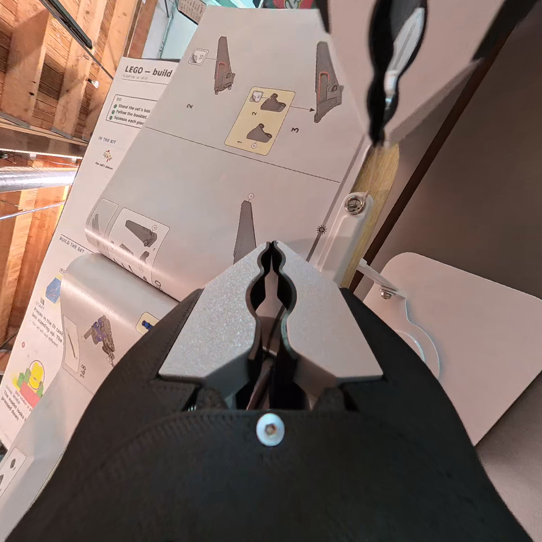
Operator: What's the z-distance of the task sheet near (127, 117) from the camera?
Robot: Estimated at 235 millimeters.
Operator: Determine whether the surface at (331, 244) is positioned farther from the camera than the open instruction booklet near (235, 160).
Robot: no
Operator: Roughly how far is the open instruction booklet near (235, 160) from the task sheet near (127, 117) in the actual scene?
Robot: Close to 155 millimeters.
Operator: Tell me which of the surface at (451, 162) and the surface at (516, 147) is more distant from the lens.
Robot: It would be the surface at (451, 162).
